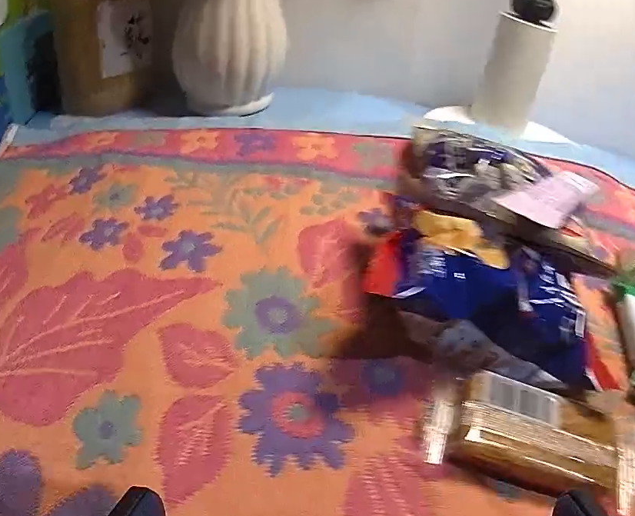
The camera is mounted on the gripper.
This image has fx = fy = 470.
**Question:** Need depth of the pen holder @ [103, 44] from the camera. I need it in centimetres. Tell me briefly.
**Answer:** The depth is 35 centimetres.

**Question:** Need depth of the spot at [85, 258] from the camera. I need it in centimetres. Tell me briefly.
**Answer:** The depth is 22 centimetres.

**Question:** Need depth of the white ribbed vase @ [230, 37] from the camera. I need it in centimetres. Tell me briefly.
**Answer:** The depth is 33 centimetres.

**Question:** Need depth of the blue bag @ [495, 291] from the camera. I need it in centimetres. Tell me briefly.
**Answer:** The depth is 16 centimetres.

**Question:** Need depth of the spot at [483, 34] from the camera. I need it in centimetres. Tell me briefly.
**Answer:** The depth is 39 centimetres.

**Question:** Need depth of the spot at [357, 51] from the camera. I need it in centimetres. Tell me briefly.
**Answer:** The depth is 42 centimetres.

